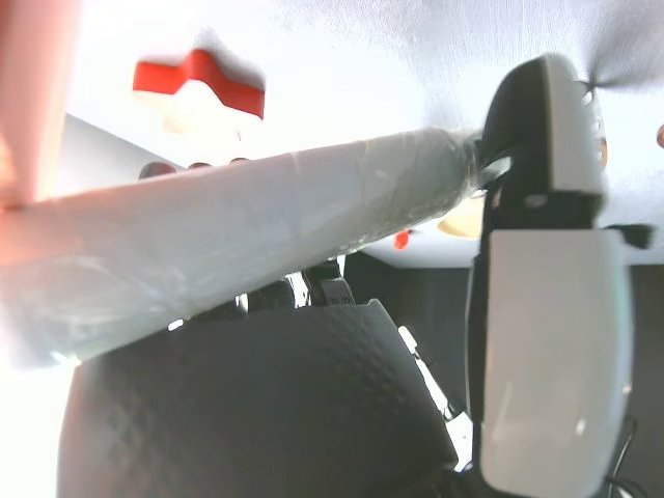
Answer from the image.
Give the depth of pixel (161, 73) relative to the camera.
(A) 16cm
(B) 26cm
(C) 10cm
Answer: (A) 16cm
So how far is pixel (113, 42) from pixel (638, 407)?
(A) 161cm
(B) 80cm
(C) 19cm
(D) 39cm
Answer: (B) 80cm
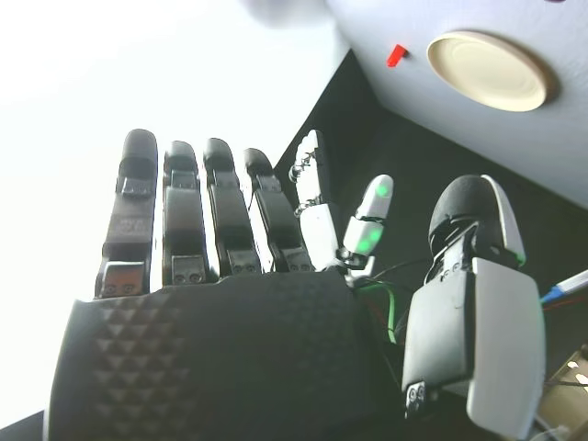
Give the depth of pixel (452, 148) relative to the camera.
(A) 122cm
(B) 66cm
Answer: (B) 66cm
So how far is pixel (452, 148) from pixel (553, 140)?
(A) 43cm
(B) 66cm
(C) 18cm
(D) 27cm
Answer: (D) 27cm
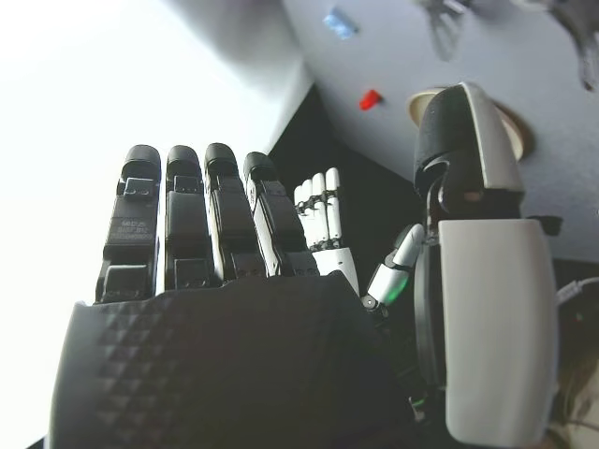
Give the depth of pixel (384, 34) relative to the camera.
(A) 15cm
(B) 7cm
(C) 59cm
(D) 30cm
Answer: (D) 30cm
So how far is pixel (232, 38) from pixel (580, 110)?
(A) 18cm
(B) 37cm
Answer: (B) 37cm
